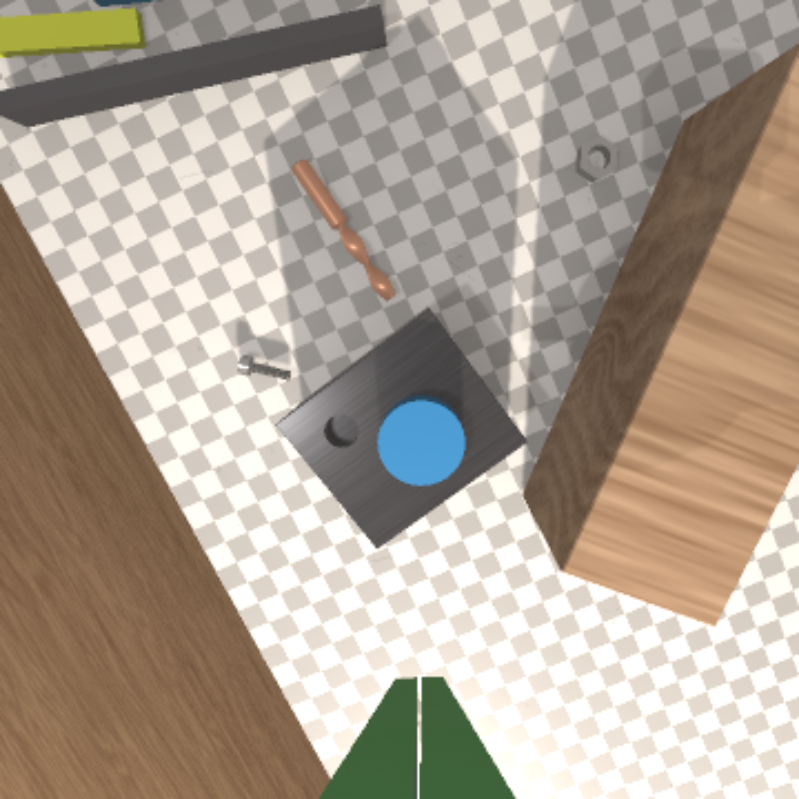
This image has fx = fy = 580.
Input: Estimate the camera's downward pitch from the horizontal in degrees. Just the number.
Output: 80
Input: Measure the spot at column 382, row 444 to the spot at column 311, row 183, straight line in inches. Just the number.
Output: 5.9
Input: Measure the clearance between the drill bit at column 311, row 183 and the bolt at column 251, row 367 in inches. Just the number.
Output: 2.6
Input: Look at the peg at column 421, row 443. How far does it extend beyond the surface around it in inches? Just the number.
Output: 0.6
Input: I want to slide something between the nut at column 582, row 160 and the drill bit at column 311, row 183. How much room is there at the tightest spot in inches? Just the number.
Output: 4.7
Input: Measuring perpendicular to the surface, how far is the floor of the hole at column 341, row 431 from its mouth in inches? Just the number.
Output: 0.3
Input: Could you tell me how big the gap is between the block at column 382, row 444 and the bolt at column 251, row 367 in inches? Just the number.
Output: 0.6
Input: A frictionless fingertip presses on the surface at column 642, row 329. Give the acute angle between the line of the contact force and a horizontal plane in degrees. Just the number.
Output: 0
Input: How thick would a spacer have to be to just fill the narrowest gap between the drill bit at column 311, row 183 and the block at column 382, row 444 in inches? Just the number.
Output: 0.6
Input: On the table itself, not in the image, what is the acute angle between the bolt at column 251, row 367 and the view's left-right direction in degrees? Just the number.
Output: 13
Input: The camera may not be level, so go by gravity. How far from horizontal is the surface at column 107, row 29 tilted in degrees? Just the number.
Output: 0
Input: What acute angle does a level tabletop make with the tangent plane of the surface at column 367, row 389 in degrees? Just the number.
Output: 0
